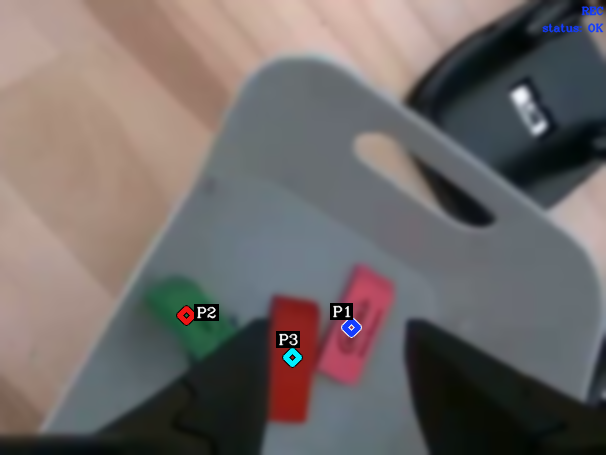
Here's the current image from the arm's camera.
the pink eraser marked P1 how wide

0.020 metres

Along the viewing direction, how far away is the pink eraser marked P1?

0.204 metres

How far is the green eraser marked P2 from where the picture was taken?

0.169 metres

